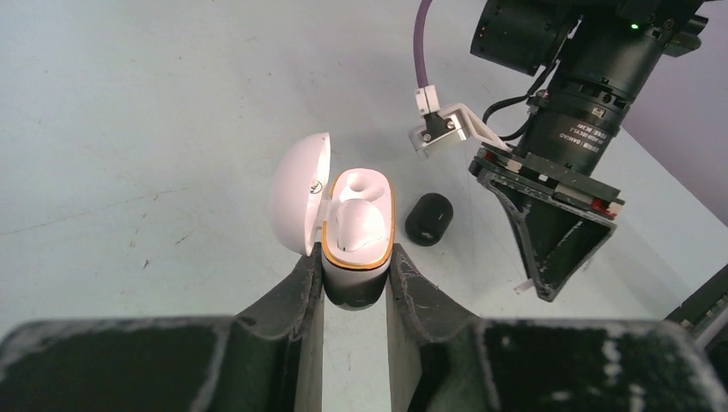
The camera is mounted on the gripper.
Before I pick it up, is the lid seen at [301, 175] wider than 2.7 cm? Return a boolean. False
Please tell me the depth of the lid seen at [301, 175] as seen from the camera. 11 cm.
